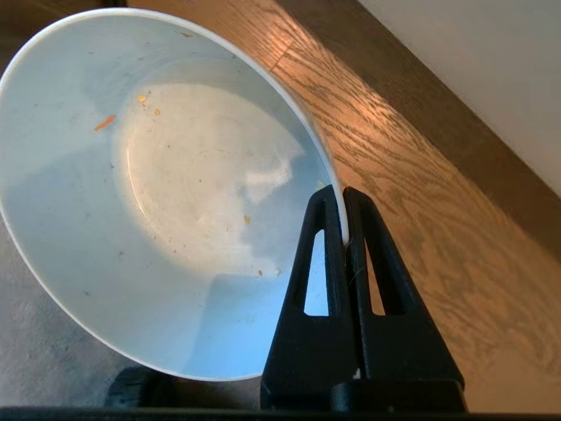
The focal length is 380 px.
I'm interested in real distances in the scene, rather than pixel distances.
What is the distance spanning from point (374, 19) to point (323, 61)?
93mm

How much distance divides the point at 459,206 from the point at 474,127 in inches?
4.91

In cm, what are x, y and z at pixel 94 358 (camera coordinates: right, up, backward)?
(-31.6, -25.3, -66.8)

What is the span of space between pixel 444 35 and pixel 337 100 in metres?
0.234

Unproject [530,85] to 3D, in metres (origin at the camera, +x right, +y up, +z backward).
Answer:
(0.205, 0.102, -0.293)

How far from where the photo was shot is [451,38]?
33.0 centimetres

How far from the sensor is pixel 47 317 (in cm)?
65.8

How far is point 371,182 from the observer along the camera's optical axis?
0.583 m

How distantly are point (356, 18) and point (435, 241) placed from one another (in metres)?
0.364

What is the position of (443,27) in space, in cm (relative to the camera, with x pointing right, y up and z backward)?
(14.5, 16.2, -32.3)

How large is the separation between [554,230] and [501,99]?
0.361m

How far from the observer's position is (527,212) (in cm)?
58.2

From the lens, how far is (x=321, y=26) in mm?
540

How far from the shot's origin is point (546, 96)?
0.288m

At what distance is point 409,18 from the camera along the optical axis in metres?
0.362

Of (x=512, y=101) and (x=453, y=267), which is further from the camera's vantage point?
(x=453, y=267)

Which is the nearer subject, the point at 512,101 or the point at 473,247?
the point at 512,101

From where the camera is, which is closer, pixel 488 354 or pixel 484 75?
pixel 484 75

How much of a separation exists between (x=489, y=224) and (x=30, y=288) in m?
0.757

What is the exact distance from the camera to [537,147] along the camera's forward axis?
38.5cm

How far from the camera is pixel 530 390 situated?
2.153ft
